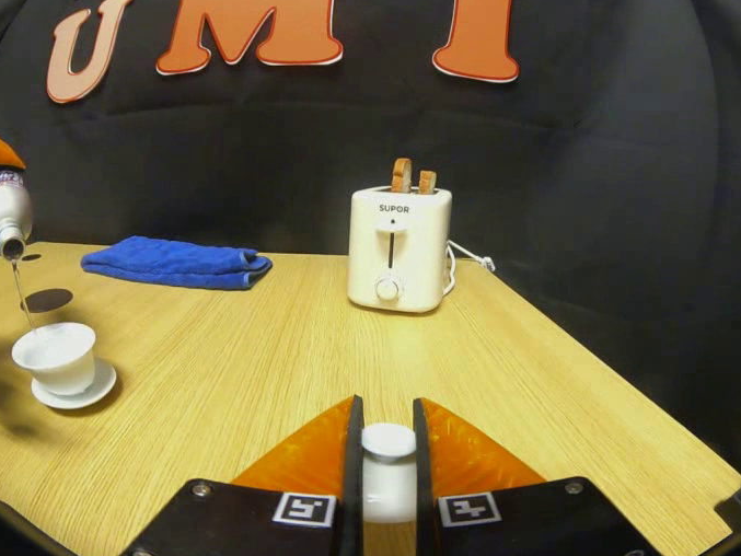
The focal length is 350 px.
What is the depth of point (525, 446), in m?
0.20
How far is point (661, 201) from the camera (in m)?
0.48
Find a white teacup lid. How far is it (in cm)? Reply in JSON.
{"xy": [389, 488], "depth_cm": 8.7}
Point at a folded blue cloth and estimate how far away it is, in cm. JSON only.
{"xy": [175, 264], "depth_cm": 50.8}
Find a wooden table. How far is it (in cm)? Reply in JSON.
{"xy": [293, 362], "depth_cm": 31.1}
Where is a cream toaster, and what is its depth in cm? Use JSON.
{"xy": [397, 247], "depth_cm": 42.7}
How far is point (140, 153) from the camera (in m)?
0.57
